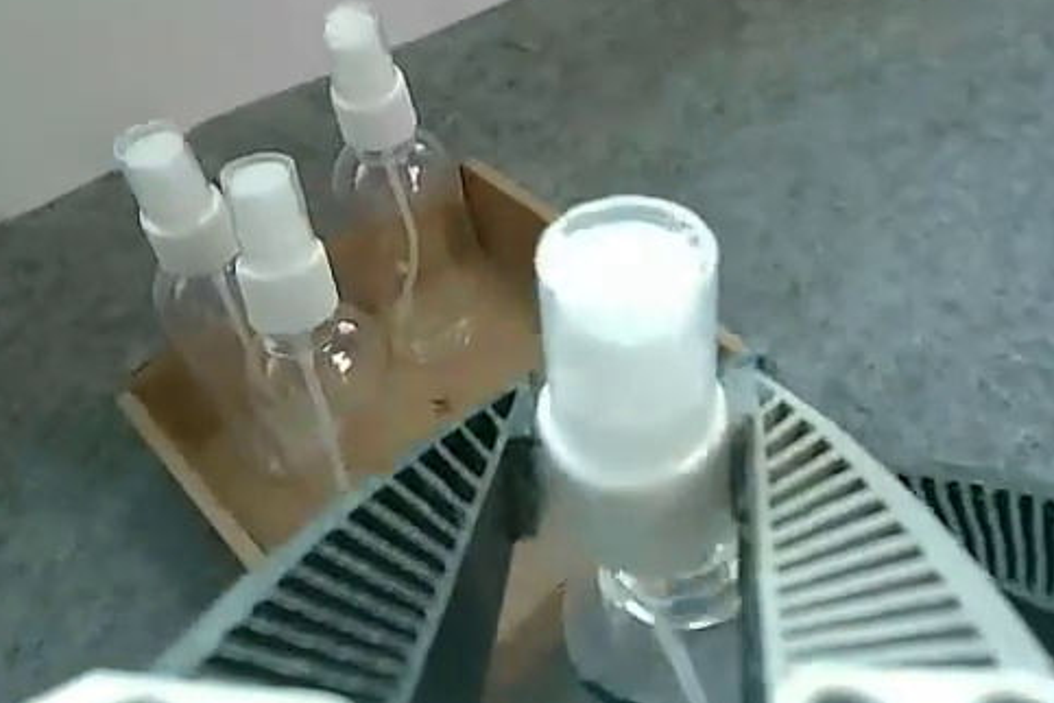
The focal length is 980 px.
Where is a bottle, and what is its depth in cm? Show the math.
Position in the image: (400, 199)
Edges: (332, 195), (456, 166)
Size in the image = sqrt((456 - 332)^2 + (195 - 166)^2) = 127 px
Physical size: about 4.2 cm
Distance = focal length * physical size / size in the image = 980 * 4.2 / 127 = 32.4 cm
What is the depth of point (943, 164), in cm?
41.7
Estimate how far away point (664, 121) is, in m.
0.45
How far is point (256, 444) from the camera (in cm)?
33.1
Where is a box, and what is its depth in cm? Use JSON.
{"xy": [463, 383], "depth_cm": 36.0}
